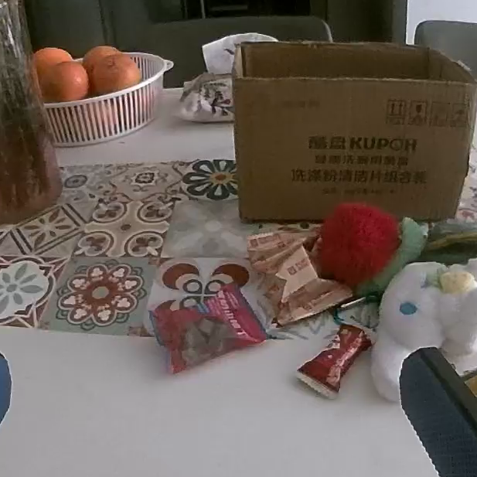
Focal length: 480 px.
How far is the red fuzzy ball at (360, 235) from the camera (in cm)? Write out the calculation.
True size ≈ 6.7 cm
Opposite edges: (343, 282), (372, 205)
Size in pixels = √((372 - 343)² + (282 - 205)²) = 82 px
Depth = focal length × true size / size in pixels = 480 × 6.7 / 82 = 39.2 cm
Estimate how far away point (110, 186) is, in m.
0.579
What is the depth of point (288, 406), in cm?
30.9
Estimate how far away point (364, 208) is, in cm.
37.9
